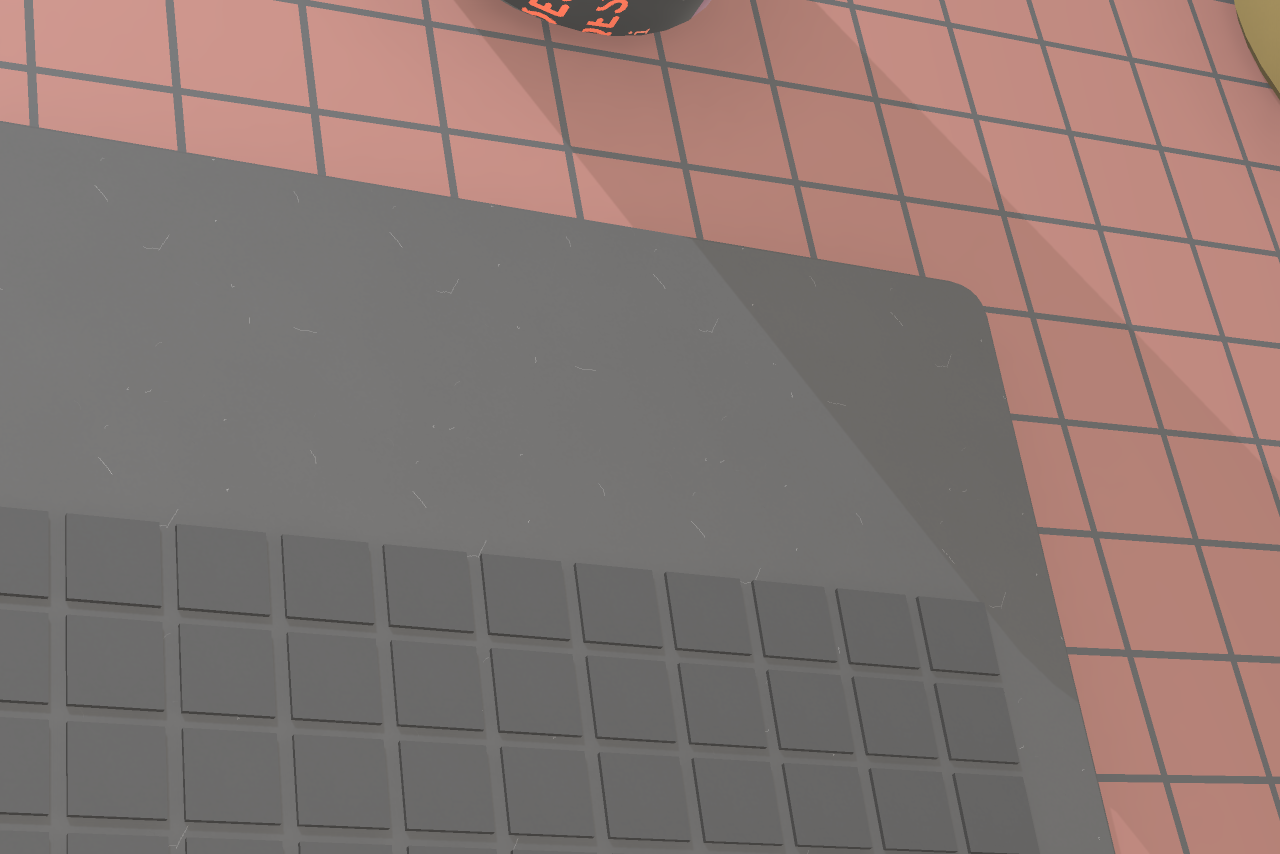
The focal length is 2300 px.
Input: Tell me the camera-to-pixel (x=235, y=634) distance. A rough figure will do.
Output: 39 cm
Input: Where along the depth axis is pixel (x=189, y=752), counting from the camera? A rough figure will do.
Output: 38 cm
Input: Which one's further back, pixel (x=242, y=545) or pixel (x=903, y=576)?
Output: pixel (x=903, y=576)
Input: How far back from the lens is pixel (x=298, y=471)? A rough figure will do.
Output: 42 cm
